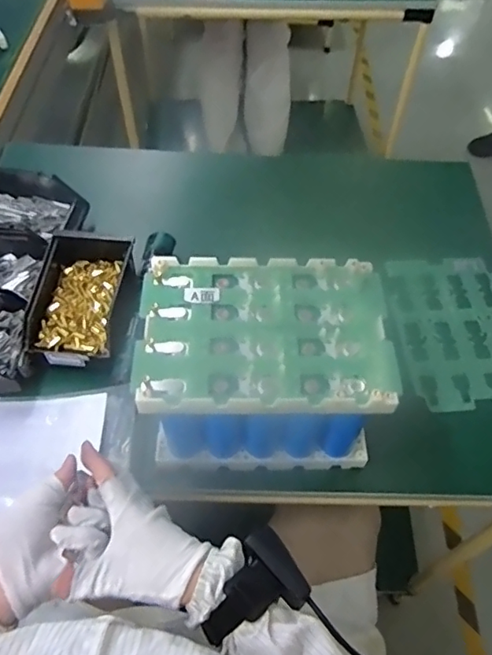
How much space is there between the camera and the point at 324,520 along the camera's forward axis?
630 millimetres

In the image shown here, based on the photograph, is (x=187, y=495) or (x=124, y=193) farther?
(x=124, y=193)

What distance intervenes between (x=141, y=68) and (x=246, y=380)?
185.6 cm

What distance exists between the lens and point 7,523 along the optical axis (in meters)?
0.41

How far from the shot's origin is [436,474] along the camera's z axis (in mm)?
608

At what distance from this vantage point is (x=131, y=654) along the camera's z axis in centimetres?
33.1

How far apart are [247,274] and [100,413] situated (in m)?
0.23

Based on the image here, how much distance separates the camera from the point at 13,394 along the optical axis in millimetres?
634

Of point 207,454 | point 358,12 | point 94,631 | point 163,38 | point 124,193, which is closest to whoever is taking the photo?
point 94,631

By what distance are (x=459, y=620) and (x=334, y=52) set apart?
234.6cm

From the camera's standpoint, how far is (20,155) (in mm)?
923

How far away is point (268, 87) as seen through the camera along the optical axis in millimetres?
1694

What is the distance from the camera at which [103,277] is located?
0.71 metres

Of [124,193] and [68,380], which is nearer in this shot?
[68,380]

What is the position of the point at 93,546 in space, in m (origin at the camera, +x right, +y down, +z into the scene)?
(-0.121, 0.175, 0.412)

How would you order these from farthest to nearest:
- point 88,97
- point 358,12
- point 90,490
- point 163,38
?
point 163,38
point 88,97
point 358,12
point 90,490

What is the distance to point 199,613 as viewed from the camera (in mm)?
383

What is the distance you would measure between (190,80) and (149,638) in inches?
80.18

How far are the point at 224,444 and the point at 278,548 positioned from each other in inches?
5.95

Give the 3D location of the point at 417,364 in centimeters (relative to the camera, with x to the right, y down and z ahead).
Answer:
(22.3, 4.9, 67.2)

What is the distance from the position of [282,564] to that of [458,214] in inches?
27.38

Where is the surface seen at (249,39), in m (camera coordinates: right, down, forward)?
(0.015, -0.900, 1.698)
